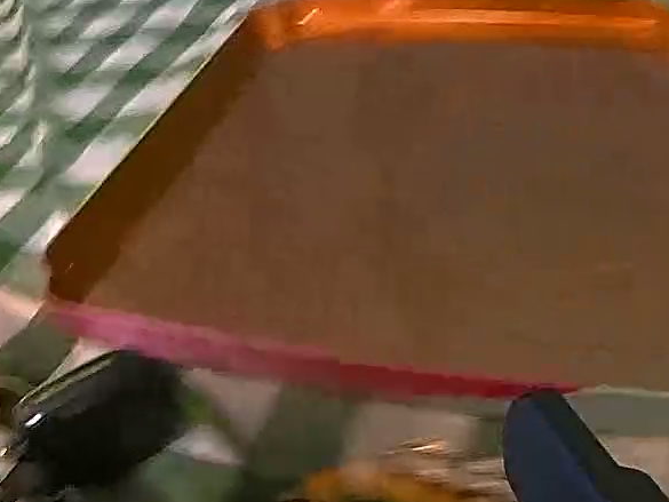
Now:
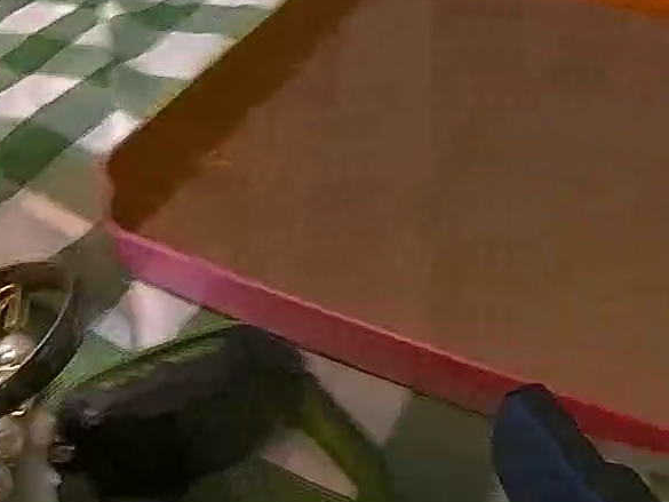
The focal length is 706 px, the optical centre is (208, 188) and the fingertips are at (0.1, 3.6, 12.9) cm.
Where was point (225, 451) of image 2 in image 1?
[146, 441]
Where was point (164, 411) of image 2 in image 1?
[85, 408]
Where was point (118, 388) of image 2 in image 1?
[51, 402]
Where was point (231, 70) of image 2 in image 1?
[136, 164]
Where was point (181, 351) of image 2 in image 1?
[94, 366]
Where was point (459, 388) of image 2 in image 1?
[344, 380]
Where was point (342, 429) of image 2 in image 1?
[250, 426]
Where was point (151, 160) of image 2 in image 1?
[80, 246]
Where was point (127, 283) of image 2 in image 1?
[71, 345]
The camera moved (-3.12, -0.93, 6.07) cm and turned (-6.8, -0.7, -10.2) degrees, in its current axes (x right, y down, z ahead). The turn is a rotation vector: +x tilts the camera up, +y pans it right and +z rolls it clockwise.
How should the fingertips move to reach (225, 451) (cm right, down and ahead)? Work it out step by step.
In image 1: (146, 441)
Lens distortion: small
Without the rotation = (146, 441) rotated by (6.8, 0.7, 10.2) degrees = (122, 337)
Shift in y = 337 - 451 = -114 px
Pixels from centre = 337 - 188 = 149 px
Depth = (focal length * move down - pixels from centre * move ahead) / shift = (706 * (-0.93) - 149 * 6.07) / (-114) = (-656.58 - 904.43) / (-114) = -1561.01 / (-114) = 13.7 cm
Right of the camera ≈ 0.4 cm
Down from the camera ≈ 5.4 cm
From the fingertips = (right, down, depth) - fingertips = (0.4, 5.4, 13.7) - (0.1, 3.6, 12.9) = (0.3, 1.8, 0.8) cm
Would the fingertips close on that exact spot? no
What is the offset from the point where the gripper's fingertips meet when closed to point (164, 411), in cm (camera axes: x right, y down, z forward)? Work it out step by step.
In image 1: (85, 408)
Lens distortion: small
Without the rotation = (85, 408) rotated by (6.8, 0.7, 10.2) degrees = (68, 296)
Shift in y = 296 - 411 = -115 px
Pixels from centre = 296 - 188 = 108 px
Depth = (focal length * move down - pixels from centre * move ahead) / shift = (706 * (-0.93) - 108 * 6.07) / (-115) = (-656.58 - 655.56) / (-115) = -1312.14 / (-115) = 11.4 cm
Right of the camera = (x - centre x) * depth / focal length = (164 - 208) * 11.4 / 706 = -0.7 cm
Down from the camera = (y - centre y) * depth / focal length = (411 - 188) * 11.4 / 706 = 3.6 cm
From the fingertips = (right, down, depth) - fingertips = (-0.7, 3.6, 11.4) - (0.1, 3.6, 12.9) = (-0.8, 0.0, -1.5) cm
Would the fingertips close on that exact spot? yes
